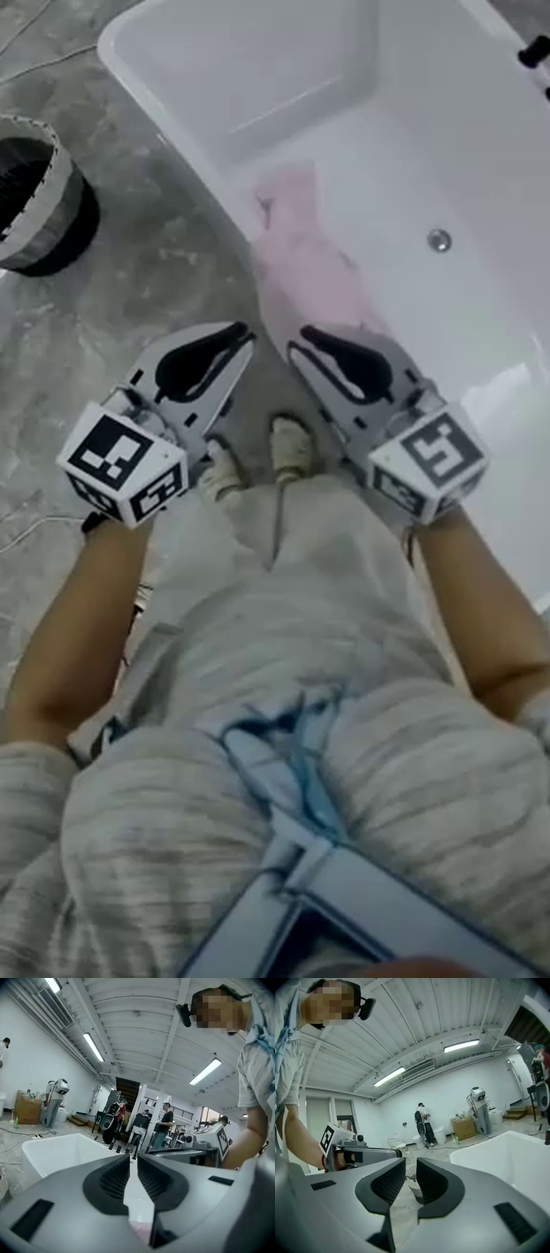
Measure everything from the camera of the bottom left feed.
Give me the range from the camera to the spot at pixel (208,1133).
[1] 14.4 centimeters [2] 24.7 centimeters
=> 1
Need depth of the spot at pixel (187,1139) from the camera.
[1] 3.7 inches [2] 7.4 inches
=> 2
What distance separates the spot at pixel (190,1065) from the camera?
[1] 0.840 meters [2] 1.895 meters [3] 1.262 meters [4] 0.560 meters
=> 2
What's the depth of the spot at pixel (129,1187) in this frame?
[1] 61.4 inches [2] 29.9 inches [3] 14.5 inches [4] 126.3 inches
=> 2
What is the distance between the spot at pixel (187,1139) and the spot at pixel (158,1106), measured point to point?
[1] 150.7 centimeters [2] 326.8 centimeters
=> 2
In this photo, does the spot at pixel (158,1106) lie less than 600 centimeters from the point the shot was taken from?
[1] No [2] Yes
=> 2
